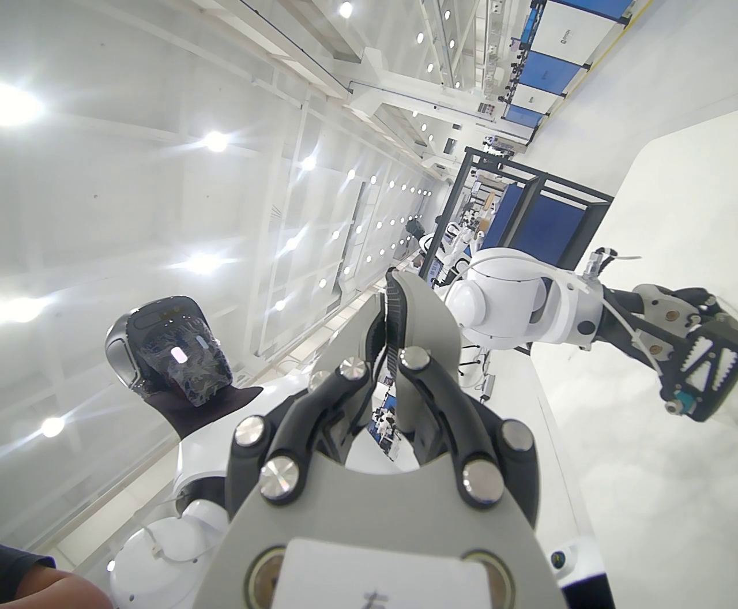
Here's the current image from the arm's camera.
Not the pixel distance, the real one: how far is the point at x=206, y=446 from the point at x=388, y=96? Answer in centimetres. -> approx 546.2 cm
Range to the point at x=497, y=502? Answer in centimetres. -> 5.6 cm.
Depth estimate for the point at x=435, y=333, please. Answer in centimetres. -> Somewhere near 10.0 cm.
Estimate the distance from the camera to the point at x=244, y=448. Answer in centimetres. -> It's 7.0 cm away.
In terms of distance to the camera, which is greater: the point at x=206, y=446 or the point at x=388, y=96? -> The farther one is the point at x=388, y=96.
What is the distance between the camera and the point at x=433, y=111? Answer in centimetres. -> Depth: 465.0 cm.
